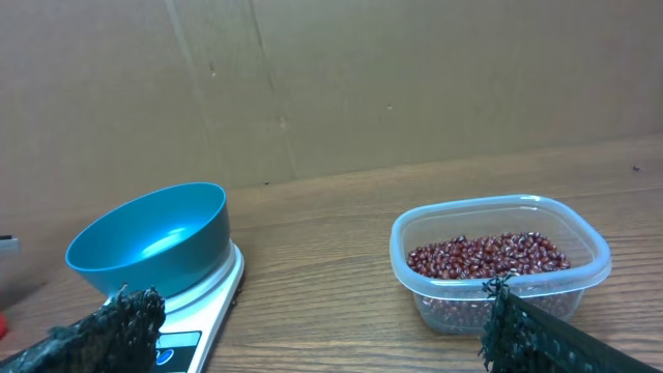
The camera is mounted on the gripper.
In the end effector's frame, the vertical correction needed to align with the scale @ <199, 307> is 18.6 centimeters down.
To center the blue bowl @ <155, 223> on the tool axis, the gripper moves 22.6 centimeters left and 15.5 centimeters down.
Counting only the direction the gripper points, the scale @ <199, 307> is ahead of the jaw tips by 18.8 centimeters.
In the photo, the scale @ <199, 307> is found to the left of the gripper.
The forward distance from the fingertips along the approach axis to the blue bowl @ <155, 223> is 30.1 centimeters.
